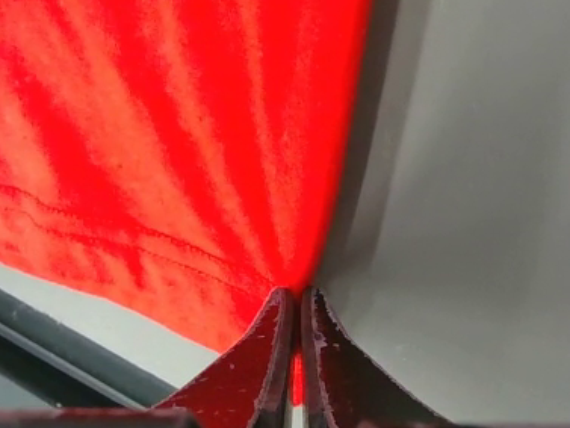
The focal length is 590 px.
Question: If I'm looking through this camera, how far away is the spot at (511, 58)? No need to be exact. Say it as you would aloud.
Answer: eleven centimetres

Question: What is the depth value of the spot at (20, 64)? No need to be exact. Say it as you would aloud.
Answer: sixteen centimetres

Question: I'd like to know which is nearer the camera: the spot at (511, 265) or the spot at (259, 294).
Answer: the spot at (511, 265)

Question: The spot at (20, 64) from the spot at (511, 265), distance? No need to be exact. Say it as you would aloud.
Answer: fourteen centimetres

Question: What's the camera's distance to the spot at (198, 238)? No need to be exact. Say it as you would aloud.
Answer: sixteen centimetres

